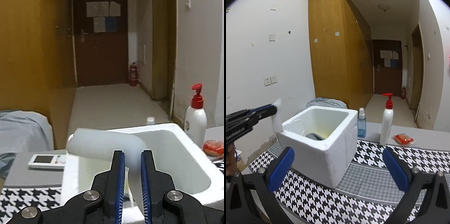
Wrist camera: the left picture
Depth ordering question: the soft white foam tube near [104, 146] in front of the point at [125, 77] relative to the camera? Answer in JSON.
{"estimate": true}
In terms of depth, which comes first from the camera: the point at [151, 121] or the point at [134, 114]? Answer in JSON.
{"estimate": "point at [151, 121]"}
the white remote near [47, 161] further from lens than the point at [56, 212]
Answer in JSON.
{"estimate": true}
Is the point at [30, 64] farther from the camera than the point at [114, 121], or is it the other way around? Answer in JSON.
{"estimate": "point at [114, 121]"}
How far does the camera sit from the point at [208, 93] in m? Answer in JSON.
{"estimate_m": 1.55}
